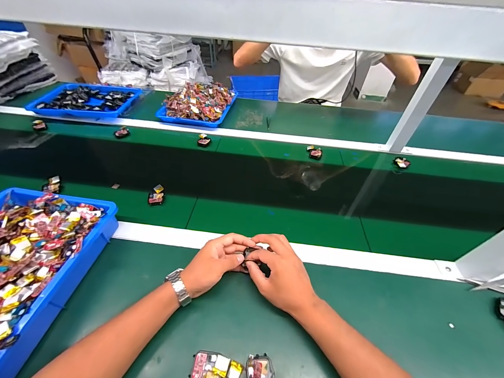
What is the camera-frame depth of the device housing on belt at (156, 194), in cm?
54.2
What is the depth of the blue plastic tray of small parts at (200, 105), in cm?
87.5
